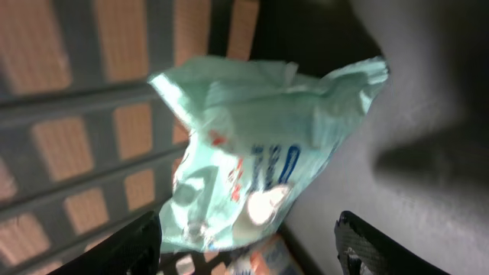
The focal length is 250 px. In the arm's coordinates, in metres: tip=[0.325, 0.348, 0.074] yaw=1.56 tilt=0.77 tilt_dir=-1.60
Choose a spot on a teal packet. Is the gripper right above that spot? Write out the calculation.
Teal packet: pixel (269, 118)
Where the gripper would land: (267, 208)
Gap right in the image ≈ 0.006 m
Gap up in the image ≈ 0.044 m
Image right, in the arm's axes = (cos(yaw), sin(yaw)) = (cos(1.56), sin(1.56)) = (0.011, 1.000)
Image up, in the arm's axes = (-sin(yaw), cos(yaw)) = (-1.000, 0.011)
Move = gap right * image right + gap up * image up = 0.006 * (0.011, 1.000) + 0.044 * (-1.000, 0.011) = (-0.044, 0.006) m
Target = tip + move = (0.325, 0.348) + (-0.044, 0.006) = (0.281, 0.354) m
Distance to move = sqrt((-0.044)^2 + 0.006^2) = 0.044 m
Lined up (within 0.02 m)? 0.044 >= 0.02, so no
